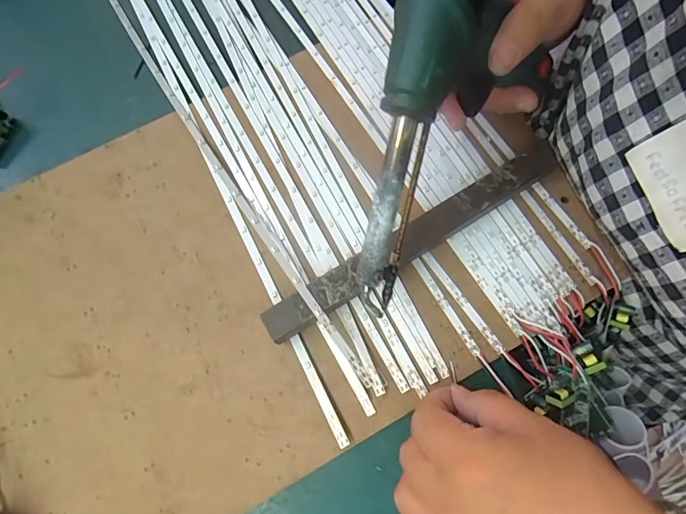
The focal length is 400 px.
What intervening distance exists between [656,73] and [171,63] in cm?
31.4

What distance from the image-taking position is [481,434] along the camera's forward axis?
0.586 ft

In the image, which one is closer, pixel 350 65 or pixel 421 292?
pixel 421 292

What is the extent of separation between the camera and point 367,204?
10.92 inches

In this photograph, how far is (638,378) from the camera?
0.312 meters

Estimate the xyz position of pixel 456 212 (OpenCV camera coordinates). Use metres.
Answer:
(0.074, -0.028, 0.253)

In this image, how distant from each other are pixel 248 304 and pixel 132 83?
0.644 feet

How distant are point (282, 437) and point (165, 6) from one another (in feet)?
1.077

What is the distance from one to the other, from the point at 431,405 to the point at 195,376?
5.80 inches

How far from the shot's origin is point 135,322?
0.274 m

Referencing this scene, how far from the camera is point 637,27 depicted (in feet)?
0.578

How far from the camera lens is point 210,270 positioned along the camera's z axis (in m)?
0.279

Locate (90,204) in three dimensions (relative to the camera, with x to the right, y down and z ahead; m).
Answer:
(-0.172, -0.036, 0.298)

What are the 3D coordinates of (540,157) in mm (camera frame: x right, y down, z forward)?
(132, -66, 255)

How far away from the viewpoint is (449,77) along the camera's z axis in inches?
7.04

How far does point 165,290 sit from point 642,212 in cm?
28.6

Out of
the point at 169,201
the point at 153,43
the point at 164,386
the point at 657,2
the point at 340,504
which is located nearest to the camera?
the point at 657,2

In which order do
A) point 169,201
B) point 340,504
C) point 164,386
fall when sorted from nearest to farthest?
1. point 340,504
2. point 164,386
3. point 169,201

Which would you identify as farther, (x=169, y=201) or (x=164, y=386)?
(x=169, y=201)

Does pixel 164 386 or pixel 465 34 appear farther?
pixel 164 386

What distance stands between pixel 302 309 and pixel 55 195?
7.71 inches

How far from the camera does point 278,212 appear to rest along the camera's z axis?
28.4cm

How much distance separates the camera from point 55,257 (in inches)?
11.39
